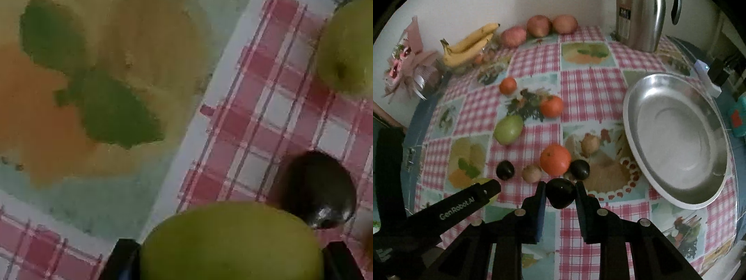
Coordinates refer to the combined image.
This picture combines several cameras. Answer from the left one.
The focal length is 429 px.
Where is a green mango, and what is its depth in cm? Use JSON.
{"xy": [230, 279], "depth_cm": 9.4}
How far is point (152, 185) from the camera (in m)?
0.146
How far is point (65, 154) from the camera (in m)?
0.139
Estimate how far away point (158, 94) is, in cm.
15.1
